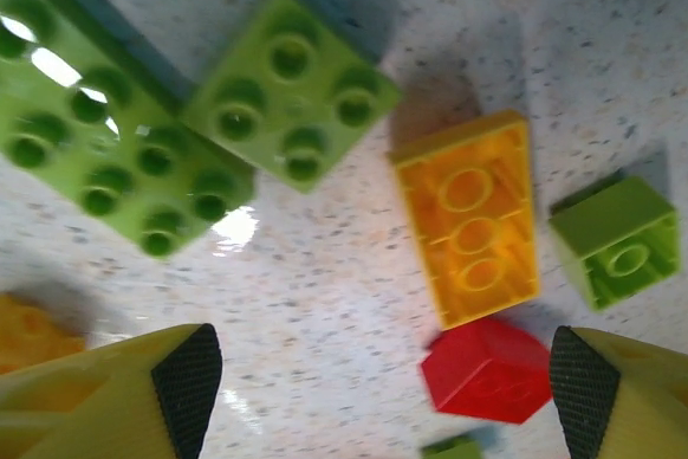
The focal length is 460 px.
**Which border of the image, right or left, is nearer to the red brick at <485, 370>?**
right

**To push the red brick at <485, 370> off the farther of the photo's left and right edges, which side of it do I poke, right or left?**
right

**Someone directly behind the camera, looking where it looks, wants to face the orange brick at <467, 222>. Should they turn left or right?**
right

